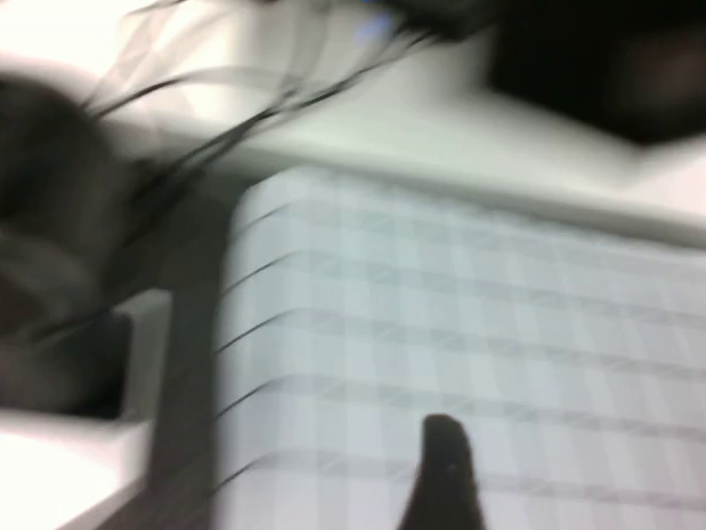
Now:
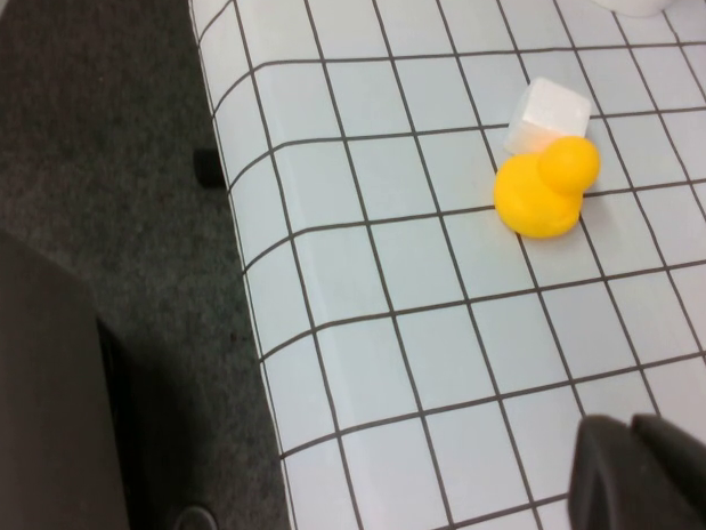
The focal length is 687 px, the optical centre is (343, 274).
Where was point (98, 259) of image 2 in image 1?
out of view
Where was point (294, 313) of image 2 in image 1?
out of view
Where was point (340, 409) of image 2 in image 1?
out of view
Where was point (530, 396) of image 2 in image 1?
out of view
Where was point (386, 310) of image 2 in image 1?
out of view
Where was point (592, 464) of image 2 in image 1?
on the gripper
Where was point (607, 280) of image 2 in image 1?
out of view
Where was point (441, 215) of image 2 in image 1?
out of view
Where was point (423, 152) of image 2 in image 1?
out of view
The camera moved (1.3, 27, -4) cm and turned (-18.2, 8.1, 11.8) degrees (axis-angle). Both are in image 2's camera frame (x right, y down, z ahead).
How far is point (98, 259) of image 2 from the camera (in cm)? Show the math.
In image 1: out of view, so can't triangulate
Estimated depth ~ 98.8 cm
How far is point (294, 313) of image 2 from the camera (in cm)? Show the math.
In image 1: out of view, so can't triangulate
Estimated depth ~ 34.7 cm
